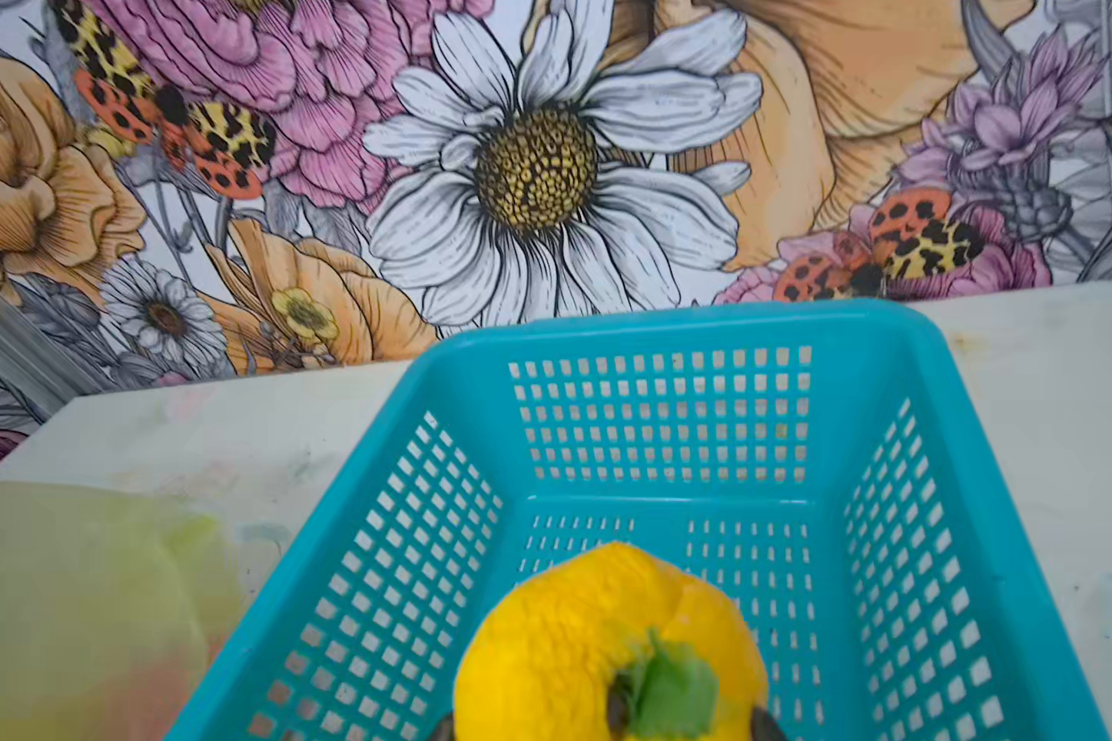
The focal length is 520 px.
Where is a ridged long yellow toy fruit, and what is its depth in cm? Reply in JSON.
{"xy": [613, 682], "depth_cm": 8.4}
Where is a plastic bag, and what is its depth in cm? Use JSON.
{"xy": [64, 599], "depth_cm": 20.2}
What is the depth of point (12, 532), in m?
0.197
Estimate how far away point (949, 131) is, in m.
0.351
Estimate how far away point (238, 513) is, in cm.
40.6
